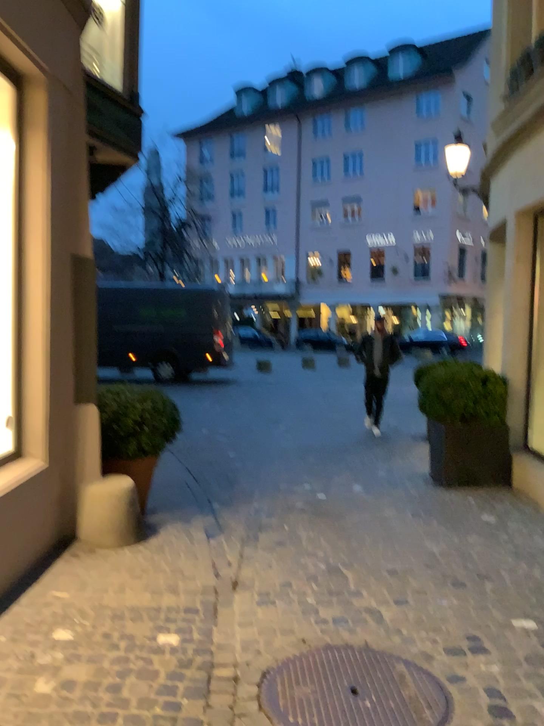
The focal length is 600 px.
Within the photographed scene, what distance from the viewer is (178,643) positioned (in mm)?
2648

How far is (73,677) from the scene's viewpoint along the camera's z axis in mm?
2352

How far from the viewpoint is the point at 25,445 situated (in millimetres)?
3646

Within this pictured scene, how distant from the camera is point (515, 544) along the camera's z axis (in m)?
3.94

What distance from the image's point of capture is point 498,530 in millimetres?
4227

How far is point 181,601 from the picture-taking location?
3.08 metres

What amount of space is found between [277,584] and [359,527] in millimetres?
1156

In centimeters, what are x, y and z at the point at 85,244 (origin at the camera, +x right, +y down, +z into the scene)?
(-124, -74, 400)

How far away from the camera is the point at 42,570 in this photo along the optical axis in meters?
3.48

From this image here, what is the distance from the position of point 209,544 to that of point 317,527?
82 centimetres

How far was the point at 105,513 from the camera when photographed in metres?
3.88

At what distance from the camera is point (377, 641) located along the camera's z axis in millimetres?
2699

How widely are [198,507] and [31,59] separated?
325 cm

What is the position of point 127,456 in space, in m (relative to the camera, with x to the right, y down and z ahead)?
(-1.06, 0.75, 4.41)

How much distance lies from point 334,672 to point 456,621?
779 millimetres

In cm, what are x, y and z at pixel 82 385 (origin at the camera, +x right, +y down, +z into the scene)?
(-126, 20, 400)

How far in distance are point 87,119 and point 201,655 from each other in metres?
3.59

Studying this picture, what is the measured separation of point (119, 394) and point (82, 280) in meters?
1.05
